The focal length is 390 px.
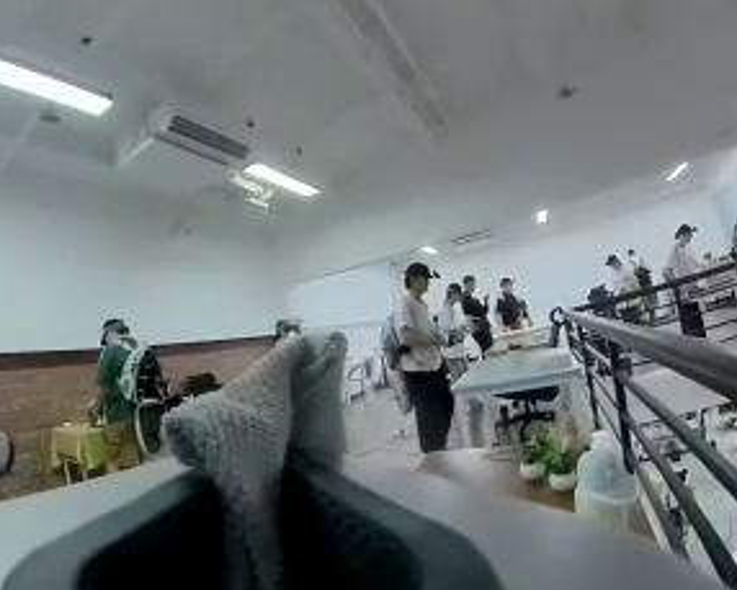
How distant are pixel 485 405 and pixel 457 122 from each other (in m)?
3.126

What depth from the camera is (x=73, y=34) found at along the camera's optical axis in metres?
1.701

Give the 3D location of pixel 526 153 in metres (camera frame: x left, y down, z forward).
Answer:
(-1.812, -1.520, 4.245)

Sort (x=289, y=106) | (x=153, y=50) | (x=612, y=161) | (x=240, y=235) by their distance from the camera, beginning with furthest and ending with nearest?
(x=240, y=235)
(x=612, y=161)
(x=289, y=106)
(x=153, y=50)

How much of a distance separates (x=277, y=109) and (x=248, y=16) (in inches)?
43.86

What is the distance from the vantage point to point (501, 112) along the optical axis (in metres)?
4.257

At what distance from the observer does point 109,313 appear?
3.074 metres

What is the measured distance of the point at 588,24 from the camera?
10.505 ft

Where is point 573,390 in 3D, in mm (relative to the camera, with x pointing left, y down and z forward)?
(-1935, 893, 3655)

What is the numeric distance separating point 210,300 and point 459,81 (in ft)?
11.937

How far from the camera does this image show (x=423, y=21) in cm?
282.7

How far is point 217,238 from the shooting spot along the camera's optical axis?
14.972 feet

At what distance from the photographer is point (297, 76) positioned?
2955 mm

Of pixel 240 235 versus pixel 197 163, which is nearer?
pixel 197 163

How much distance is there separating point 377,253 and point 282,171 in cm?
191.5

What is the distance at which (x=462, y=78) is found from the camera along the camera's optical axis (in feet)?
12.169

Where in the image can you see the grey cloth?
(256, 444)

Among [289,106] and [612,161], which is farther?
[612,161]
